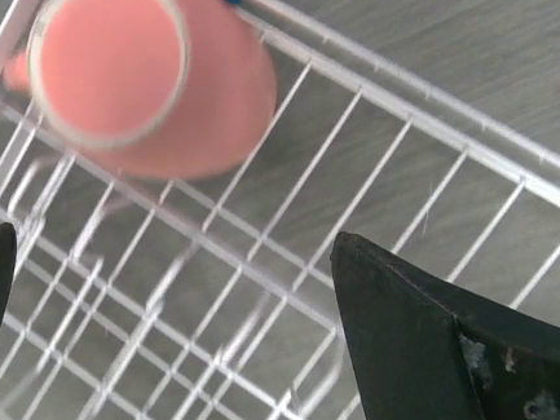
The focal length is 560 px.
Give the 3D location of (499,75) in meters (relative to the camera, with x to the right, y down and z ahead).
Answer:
(0.107, -0.067, 0.296)

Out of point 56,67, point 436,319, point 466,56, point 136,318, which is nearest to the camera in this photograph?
point 436,319

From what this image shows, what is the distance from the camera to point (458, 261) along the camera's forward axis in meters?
0.307

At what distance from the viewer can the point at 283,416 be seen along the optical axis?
0.317 meters

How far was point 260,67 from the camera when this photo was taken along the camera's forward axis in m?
0.224

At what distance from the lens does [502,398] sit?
0.080 meters

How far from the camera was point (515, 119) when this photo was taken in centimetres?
29.8

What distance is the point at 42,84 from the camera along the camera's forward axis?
0.169 m

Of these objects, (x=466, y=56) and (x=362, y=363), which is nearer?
(x=362, y=363)

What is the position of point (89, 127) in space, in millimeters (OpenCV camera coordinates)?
(-60, -26, 169)

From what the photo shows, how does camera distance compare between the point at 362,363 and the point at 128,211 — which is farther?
the point at 128,211

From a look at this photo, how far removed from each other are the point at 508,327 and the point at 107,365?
0.927 feet

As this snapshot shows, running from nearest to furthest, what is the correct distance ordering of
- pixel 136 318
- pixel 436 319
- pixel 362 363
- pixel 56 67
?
pixel 436 319 < pixel 362 363 < pixel 56 67 < pixel 136 318

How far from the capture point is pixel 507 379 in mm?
78

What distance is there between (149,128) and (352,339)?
84mm

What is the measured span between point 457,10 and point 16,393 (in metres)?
0.340

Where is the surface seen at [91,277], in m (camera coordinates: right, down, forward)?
(-0.111, 0.040, 0.317)

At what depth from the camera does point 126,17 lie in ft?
0.541

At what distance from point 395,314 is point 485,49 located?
0.223 metres

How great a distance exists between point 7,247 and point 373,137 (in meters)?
0.211

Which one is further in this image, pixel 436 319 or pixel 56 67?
pixel 56 67

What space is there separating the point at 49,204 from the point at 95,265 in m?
0.048

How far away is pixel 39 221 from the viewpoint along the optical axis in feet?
1.040
